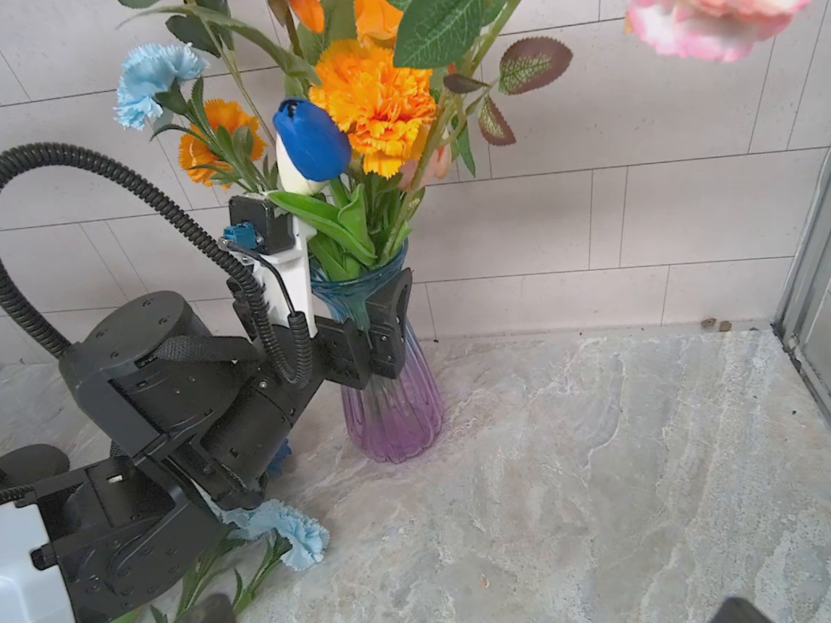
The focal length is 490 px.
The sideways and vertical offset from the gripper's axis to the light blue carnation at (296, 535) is 0.160 m to the left and 0.250 m down.
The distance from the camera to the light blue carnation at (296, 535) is 0.426 m.
